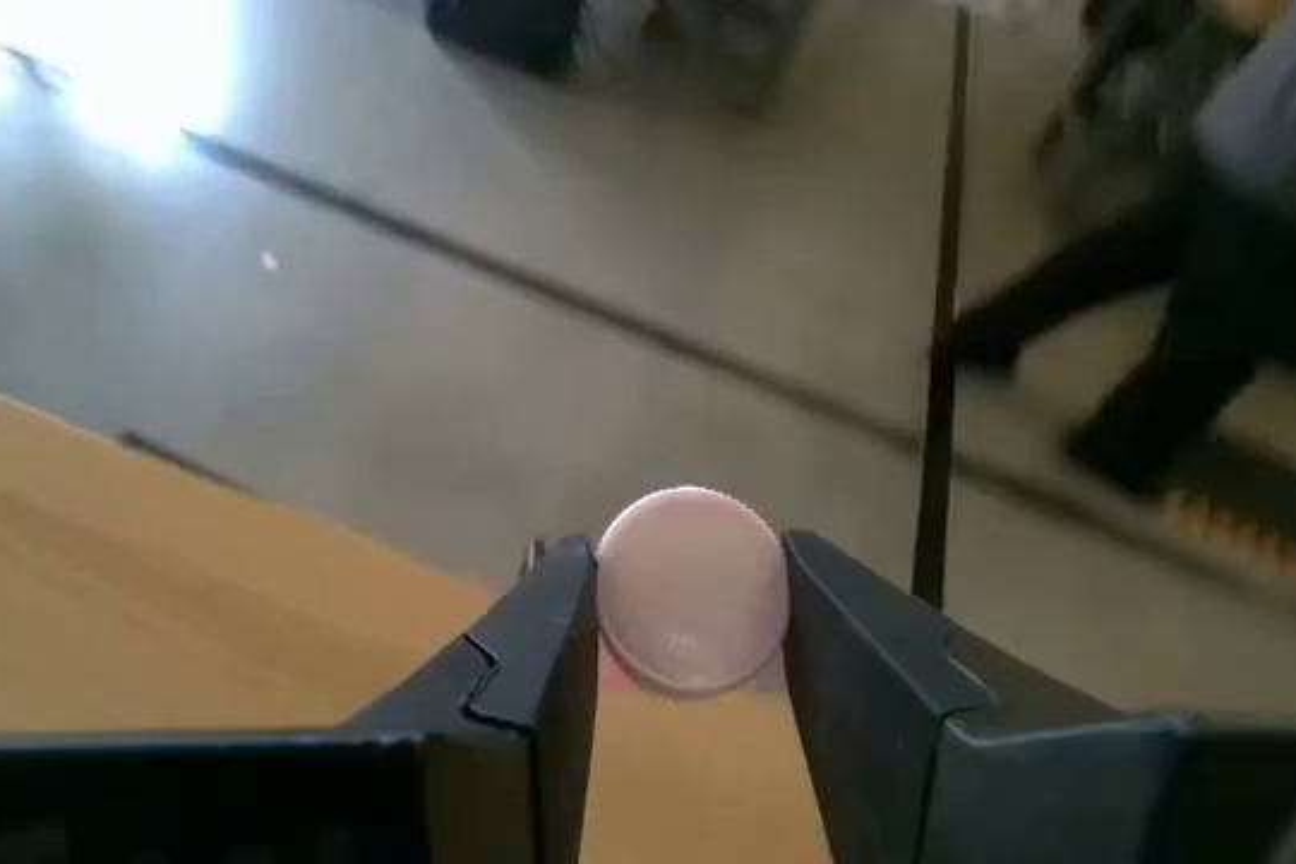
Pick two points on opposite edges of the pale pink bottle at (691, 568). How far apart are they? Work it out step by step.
True size: about 2.7 cm
Edges: (688, 485), (697, 699)
Size in the image = sqrt((697 - 688)^2 + (699 - 485)^2) = 214 px
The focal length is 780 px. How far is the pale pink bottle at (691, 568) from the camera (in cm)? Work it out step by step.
Distance = focal length * true size / size in the image = 780 * 2.7 / 214 = 9.8 cm
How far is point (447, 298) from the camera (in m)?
1.793
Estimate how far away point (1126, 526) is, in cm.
197.7
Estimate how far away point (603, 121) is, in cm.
249.7
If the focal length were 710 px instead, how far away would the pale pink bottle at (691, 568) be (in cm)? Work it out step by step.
Distance = focal length * true size / size in the image = 710 * 2.7 / 214 = 9.0 cm
